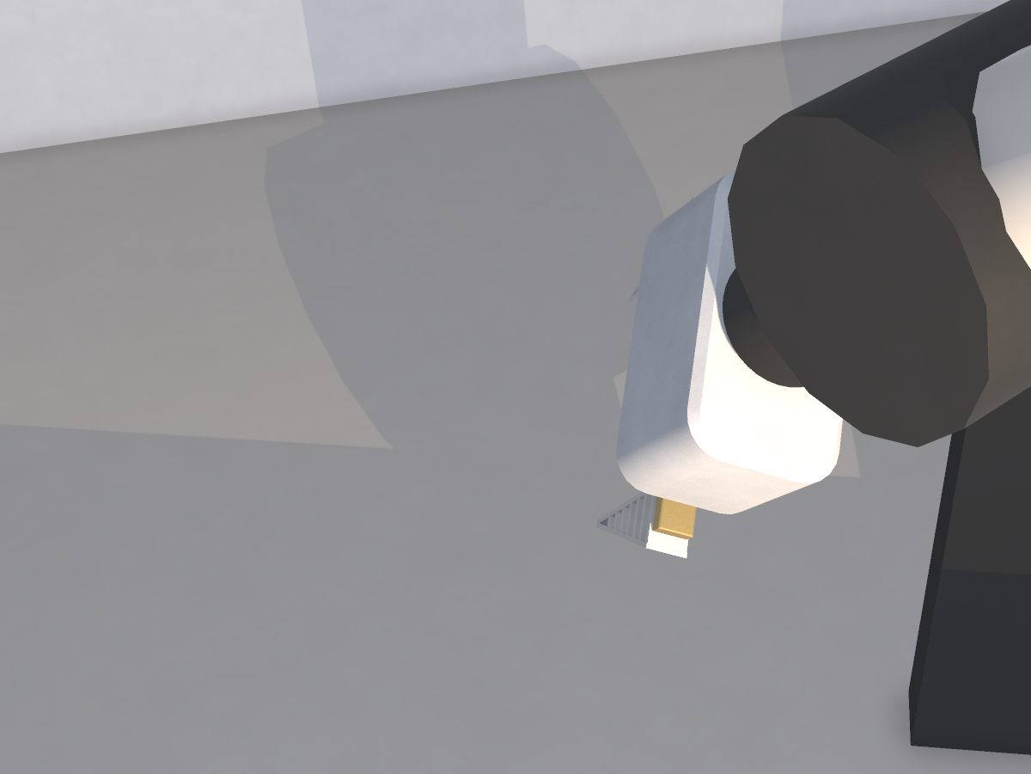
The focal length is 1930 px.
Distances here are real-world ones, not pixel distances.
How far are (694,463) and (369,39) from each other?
2.57 metres

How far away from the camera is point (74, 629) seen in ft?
7.77

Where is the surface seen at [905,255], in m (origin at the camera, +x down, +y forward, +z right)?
(-0.034, 0.503, 0.102)

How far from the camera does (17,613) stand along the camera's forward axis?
2388 mm

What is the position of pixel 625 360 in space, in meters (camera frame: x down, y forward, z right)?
(-0.037, 2.704, 0.155)

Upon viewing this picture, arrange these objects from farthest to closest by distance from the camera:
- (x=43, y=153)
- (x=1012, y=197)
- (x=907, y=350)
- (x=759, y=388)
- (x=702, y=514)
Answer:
1. (x=43, y=153)
2. (x=702, y=514)
3. (x=759, y=388)
4. (x=907, y=350)
5. (x=1012, y=197)

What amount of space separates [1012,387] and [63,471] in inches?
86.08

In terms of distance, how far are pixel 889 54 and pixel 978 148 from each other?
9.371 feet

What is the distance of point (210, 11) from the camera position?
3036 millimetres

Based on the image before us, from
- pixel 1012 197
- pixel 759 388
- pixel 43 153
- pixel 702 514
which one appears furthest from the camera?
pixel 43 153

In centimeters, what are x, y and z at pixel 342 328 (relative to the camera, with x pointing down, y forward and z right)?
(-8.3, 277.3, -24.9)

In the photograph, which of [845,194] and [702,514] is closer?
[845,194]

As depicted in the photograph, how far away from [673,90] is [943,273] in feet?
9.02

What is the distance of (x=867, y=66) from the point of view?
323.5cm

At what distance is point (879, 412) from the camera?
1.779 ft

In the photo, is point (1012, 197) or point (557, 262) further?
point (557, 262)

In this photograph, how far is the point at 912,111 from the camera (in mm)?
502

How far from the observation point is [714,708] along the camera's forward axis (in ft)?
7.37

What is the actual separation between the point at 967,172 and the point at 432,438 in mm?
2124

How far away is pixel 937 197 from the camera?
1.591 feet

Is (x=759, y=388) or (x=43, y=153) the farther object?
(x=43, y=153)

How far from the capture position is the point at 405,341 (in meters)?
2.75
